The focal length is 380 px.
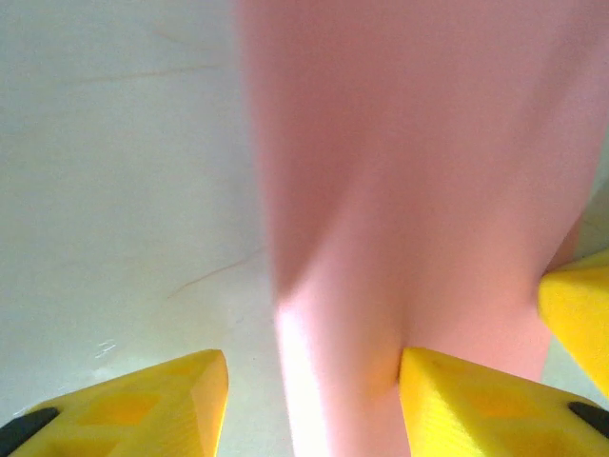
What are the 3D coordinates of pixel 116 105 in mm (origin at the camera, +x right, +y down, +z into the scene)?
(-37, -24, 72)

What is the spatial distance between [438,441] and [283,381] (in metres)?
0.05

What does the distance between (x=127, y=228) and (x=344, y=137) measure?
53 millimetres

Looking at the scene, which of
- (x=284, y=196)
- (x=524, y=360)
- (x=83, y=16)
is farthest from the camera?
(x=524, y=360)

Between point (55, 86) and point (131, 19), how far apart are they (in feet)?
0.06

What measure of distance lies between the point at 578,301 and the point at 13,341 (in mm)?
142

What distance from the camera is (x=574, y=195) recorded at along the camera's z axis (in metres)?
0.10

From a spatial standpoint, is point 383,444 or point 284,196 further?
point 383,444

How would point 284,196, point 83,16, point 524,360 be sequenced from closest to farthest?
1. point 83,16
2. point 284,196
3. point 524,360

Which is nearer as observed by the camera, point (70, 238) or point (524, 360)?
point (70, 238)

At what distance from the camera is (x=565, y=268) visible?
0.360ft

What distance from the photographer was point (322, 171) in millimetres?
86

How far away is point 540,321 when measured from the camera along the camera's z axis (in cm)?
11.9

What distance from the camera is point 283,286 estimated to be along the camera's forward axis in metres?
0.10

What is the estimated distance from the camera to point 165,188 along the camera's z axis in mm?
81

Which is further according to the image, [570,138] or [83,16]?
[570,138]

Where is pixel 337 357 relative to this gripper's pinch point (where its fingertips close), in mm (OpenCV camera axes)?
(8, 2, 14)

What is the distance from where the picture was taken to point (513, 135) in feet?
0.30

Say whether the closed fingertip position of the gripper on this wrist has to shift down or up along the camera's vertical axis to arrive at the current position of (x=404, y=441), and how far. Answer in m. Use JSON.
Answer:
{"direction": "down", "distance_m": 0.040}

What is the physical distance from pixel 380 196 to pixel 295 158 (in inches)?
0.90

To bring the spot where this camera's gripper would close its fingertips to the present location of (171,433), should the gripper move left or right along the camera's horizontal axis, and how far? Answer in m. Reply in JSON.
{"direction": "left", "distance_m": 0.023}

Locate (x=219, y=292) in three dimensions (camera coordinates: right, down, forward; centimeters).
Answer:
(-2.2, 1.6, 9.4)

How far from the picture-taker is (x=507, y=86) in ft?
0.28

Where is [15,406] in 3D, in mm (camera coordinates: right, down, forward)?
(-76, 47, 98)

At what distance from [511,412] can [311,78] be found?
2.96 inches

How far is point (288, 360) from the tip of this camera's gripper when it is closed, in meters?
0.02

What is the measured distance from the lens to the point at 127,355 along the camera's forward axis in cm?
9.7
